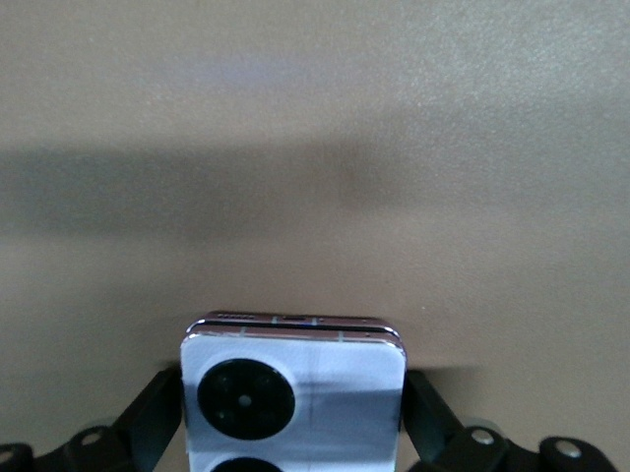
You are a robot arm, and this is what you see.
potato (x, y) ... no potato in this image
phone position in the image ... (294, 394)
